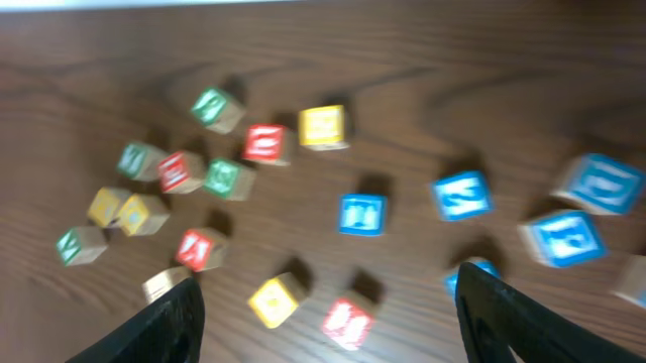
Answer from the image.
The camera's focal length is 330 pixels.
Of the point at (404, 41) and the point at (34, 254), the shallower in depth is the point at (404, 41).
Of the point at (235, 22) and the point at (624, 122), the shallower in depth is the point at (624, 122).
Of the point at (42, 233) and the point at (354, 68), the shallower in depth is the point at (354, 68).
